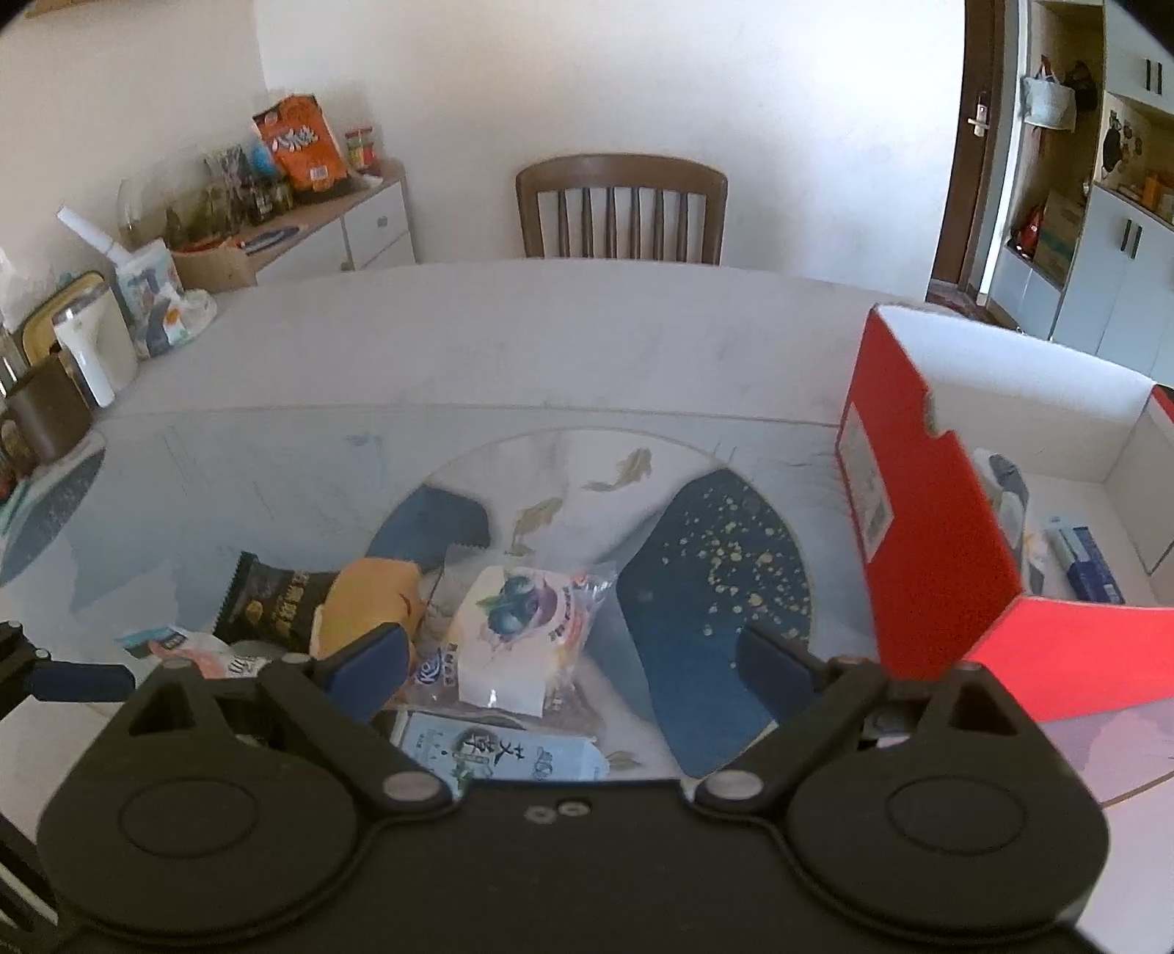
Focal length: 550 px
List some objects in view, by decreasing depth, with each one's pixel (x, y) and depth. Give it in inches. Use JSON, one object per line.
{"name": "white cabinet", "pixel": [400, 252], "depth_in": 45.4}
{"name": "white cabinet", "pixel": [376, 224], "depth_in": 39.7}
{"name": "wooden chair", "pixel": [634, 172], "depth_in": 39.7}
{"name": "white cabinet", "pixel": [324, 252], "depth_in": 33.4}
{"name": "orange snack bag", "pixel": [295, 130], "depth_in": 32.2}
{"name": "black snack package", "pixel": [262, 601], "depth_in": 9.4}
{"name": "blueberry bread package", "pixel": [500, 631], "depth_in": 8.3}

